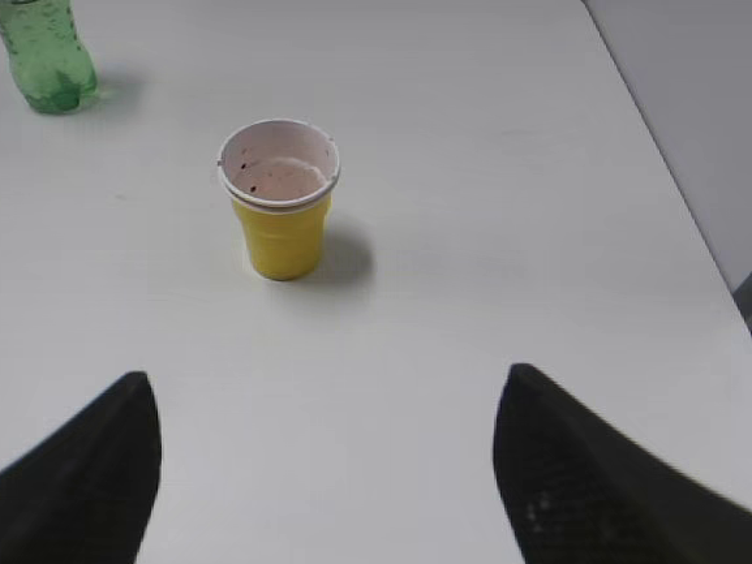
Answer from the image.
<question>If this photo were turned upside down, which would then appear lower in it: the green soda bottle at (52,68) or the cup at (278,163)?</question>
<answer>the green soda bottle</answer>
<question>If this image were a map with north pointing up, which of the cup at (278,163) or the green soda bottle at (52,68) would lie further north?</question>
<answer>the green soda bottle</answer>
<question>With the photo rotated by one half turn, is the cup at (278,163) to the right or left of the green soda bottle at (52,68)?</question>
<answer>left</answer>
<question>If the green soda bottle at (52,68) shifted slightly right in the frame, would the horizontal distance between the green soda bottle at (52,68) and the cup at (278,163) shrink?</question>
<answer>yes</answer>
